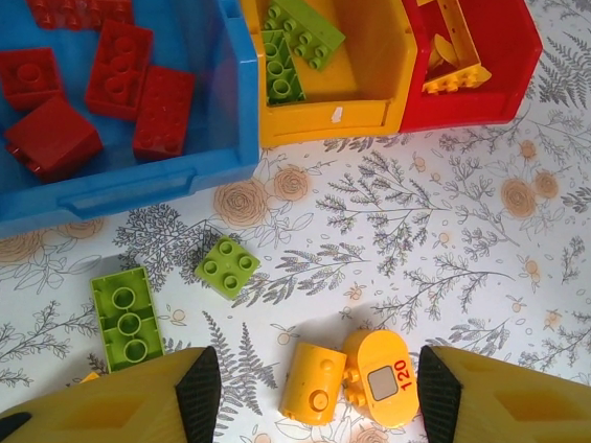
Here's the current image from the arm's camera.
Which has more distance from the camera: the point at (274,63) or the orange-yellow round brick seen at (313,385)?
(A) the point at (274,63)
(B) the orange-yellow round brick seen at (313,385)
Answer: A
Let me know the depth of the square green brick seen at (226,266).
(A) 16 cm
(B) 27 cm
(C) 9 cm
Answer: B
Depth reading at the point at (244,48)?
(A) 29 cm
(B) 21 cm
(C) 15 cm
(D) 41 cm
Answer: B
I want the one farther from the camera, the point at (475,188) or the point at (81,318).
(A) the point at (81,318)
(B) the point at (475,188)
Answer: B
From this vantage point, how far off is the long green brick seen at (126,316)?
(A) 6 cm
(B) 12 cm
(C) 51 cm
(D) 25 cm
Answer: D
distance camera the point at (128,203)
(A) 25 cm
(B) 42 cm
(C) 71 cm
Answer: A
